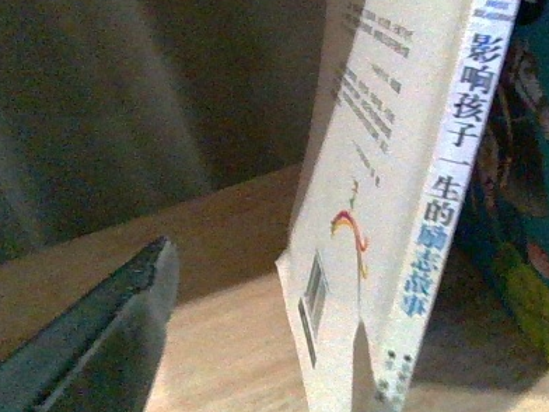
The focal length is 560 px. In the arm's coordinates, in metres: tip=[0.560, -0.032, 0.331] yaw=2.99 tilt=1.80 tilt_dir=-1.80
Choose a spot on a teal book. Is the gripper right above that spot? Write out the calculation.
Teal book: pixel (541, 152)
Going straight down, the gripper lands: below the image
Error right in the image ~ 0.053 m
Error up in the image ~ 0.068 m
Image right, in the arm's axes = (cos(yaw), sin(yaw)) = (cos(2.99), sin(2.99)) = (-0.989, 0.151)
Image up, in the arm's axes = (-sin(yaw), cos(yaw)) = (-0.151, -0.989)
Move = error right * image right + error up * image up = 0.053 * (-0.989, 0.151) + 0.068 * (-0.151, -0.989) = (-0.063, -0.059) m
Target = tip + move = (0.560, -0.032) + (-0.063, -0.059) = (0.497, -0.091) m
Distance to move = sqrt((-0.063)**2 + (-0.059)**2) = 0.086 m
Lined up (within 0.02 m)? 0.086 >= 0.02, so no
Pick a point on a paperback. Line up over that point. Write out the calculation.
Paperback: pixel (422, 152)
Going straight down, the gripper lands: below the image
Error right in the image ~ 0.014 m
Error up in the image ~ 0.020 m
Image right, in the arm's axes = (cos(yaw), sin(yaw)) = (cos(2.99), sin(2.99)) = (-0.989, 0.151)
Image up, in the arm's axes = (-sin(yaw), cos(yaw)) = (-0.151, -0.989)
Move = error right * image right + error up * image up = 0.014 * (-0.989, 0.151) + 0.020 * (-0.151, -0.989) = (-0.017, -0.018) m
Target = tip + move = (0.560, -0.032) + (-0.017, -0.018) = (0.543, -0.050) m
Distance to move = sqrt((-0.017)**2 + (-0.018)**2) = 0.025 m
Lined up before moving (within 0.02 m)? 0.025 >= 0.02, so no
